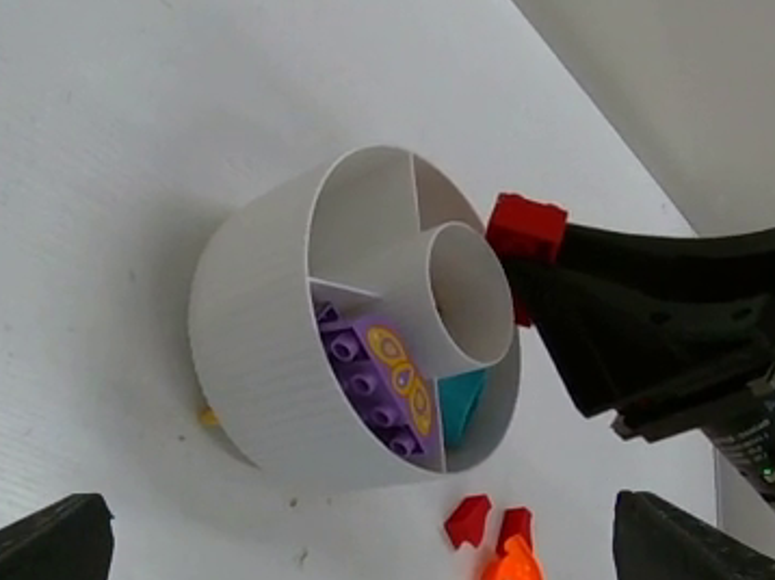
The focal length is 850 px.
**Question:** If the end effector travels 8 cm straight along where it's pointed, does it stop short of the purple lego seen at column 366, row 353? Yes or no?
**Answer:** Yes

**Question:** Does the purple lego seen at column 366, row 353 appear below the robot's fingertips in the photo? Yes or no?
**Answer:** No

